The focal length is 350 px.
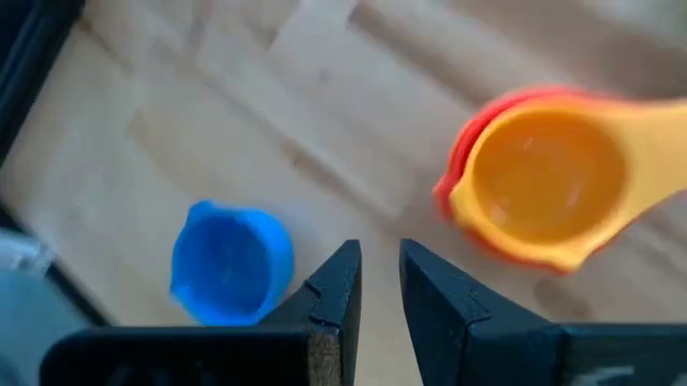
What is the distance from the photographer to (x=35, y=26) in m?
0.30

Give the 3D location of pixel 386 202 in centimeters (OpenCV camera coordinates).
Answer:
(2.5, 0.6, 23.8)

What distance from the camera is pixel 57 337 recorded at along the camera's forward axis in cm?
32.3

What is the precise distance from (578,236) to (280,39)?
0.23m

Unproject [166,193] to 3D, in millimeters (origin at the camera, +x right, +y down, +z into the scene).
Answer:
(-152, 0, 287)

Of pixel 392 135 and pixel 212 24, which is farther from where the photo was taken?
pixel 212 24

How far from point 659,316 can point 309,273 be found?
215 mm

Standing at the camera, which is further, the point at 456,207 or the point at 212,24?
the point at 212,24

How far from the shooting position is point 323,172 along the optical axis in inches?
9.82

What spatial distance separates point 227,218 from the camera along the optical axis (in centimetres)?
22.3

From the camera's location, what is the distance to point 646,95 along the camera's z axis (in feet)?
0.65

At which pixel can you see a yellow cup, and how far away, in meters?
(549,176), 0.173 meters

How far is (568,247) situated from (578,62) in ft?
0.39

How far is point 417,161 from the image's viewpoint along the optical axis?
23.2 centimetres

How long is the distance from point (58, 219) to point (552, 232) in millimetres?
400

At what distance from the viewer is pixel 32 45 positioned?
30.4cm

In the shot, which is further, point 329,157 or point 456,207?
point 329,157

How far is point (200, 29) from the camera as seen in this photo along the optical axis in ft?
0.90
